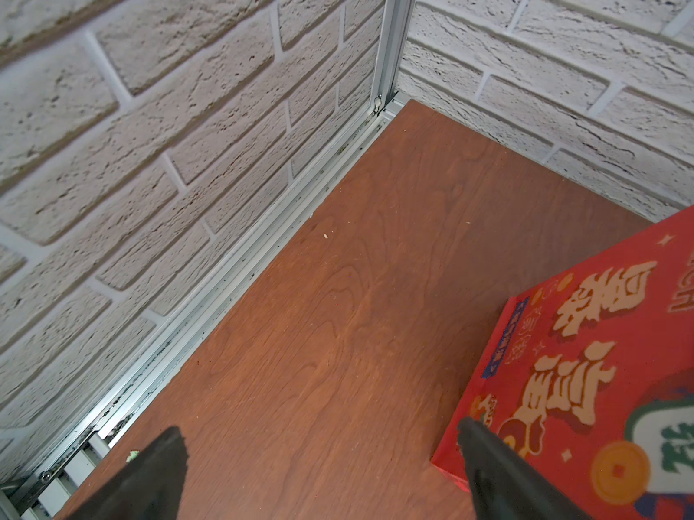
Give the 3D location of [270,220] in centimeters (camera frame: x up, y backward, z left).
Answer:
(5.5, -43.8, 11.9)

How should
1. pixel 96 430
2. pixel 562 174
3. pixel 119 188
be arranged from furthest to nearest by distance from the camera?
pixel 562 174
pixel 96 430
pixel 119 188

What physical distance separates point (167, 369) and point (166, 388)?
1.35 inches

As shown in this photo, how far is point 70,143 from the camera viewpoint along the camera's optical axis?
17.9cm

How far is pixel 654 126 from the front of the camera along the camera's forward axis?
39.7cm

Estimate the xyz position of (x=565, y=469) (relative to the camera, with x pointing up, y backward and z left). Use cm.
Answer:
(-10.6, -16.4, -11.8)

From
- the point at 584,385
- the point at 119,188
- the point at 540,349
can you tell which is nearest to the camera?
the point at 584,385

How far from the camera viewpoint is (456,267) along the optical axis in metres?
0.40

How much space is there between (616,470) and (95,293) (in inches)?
14.95

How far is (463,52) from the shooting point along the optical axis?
1.491ft

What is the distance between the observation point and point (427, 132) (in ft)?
1.61

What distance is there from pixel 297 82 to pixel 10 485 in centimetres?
52.0

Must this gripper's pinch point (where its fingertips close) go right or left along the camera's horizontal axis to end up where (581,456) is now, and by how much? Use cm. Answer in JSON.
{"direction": "right", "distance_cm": 12.8}

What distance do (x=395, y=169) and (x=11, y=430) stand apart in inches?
20.57

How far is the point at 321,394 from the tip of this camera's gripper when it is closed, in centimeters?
24.4

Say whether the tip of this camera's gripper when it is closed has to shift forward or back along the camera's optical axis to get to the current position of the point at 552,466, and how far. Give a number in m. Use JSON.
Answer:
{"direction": "forward", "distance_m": 0.079}

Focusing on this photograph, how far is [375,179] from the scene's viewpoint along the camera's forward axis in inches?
17.50

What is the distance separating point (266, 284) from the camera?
1.195ft

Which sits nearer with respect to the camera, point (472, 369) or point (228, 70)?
point (228, 70)

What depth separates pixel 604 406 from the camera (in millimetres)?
164

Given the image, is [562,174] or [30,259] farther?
[562,174]

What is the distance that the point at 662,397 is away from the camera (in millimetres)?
143

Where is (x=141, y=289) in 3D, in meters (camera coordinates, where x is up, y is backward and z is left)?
(-0.031, -0.304, 0.227)

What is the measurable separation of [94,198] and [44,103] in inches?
2.73

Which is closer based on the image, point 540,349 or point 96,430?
point 540,349

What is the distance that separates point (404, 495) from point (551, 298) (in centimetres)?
22.7

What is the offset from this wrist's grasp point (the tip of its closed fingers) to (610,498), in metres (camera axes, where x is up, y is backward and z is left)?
(-0.047, -0.042, -0.123)
